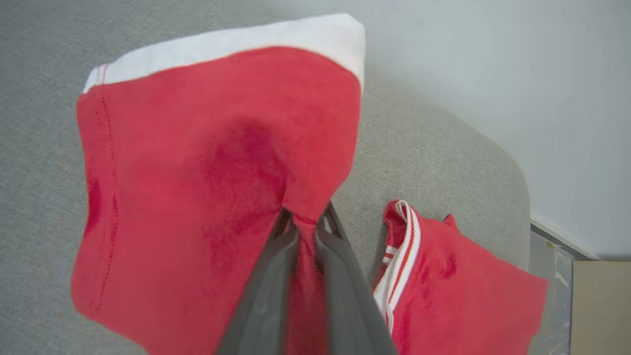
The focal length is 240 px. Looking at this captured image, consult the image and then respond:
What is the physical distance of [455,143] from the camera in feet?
0.958

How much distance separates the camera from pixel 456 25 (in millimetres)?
349

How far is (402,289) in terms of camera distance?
18.7cm

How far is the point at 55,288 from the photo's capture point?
0.489 ft

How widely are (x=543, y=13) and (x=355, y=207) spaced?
0.372 meters

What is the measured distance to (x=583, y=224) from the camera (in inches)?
25.97

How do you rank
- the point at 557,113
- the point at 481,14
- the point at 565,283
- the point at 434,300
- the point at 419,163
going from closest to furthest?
1. the point at 434,300
2. the point at 419,163
3. the point at 481,14
4. the point at 557,113
5. the point at 565,283

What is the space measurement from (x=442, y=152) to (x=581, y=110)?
34.2cm

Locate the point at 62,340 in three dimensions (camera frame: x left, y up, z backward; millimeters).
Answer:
(166, -96, -146)

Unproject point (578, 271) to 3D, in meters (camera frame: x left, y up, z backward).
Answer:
(-0.915, -0.270, -0.782)

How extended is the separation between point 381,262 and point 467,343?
91mm

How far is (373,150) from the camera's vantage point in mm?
241

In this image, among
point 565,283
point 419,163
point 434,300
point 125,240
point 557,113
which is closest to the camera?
point 125,240

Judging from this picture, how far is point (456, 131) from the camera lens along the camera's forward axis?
30.0 cm

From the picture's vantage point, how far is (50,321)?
0.477 ft

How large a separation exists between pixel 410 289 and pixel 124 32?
0.319 meters

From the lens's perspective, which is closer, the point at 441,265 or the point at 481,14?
the point at 441,265

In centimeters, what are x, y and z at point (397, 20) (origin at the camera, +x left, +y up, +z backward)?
(-13.0, 27.5, -37.2)

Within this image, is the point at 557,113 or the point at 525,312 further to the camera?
the point at 557,113

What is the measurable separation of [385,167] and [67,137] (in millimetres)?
260

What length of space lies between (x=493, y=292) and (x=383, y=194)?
0.130 meters

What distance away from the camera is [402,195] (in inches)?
9.41
